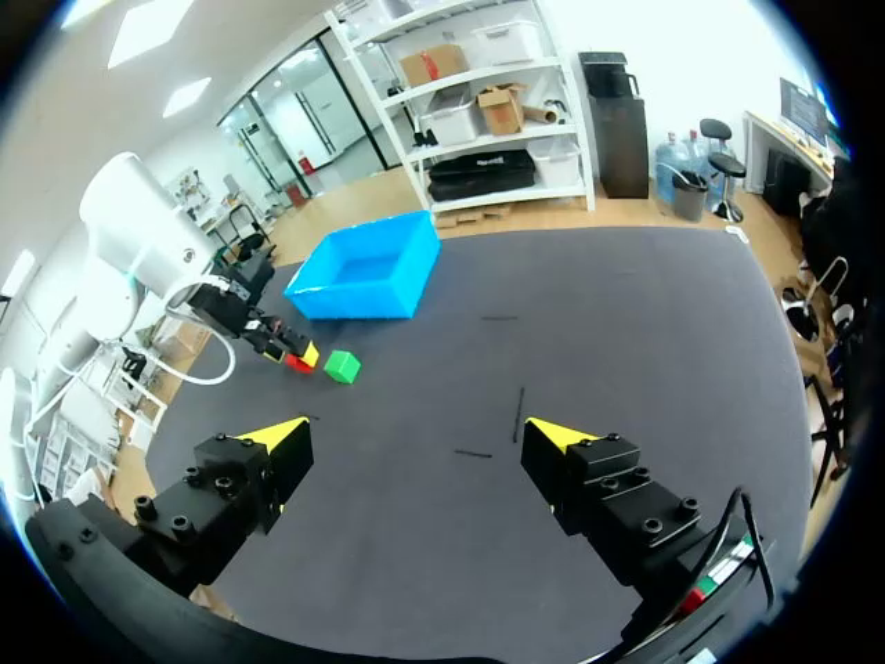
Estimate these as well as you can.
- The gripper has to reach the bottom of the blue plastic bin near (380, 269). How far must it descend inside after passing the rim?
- 2.8 inches
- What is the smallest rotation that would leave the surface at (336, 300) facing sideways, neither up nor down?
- 3 degrees
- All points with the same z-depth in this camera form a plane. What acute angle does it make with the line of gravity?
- 47 degrees
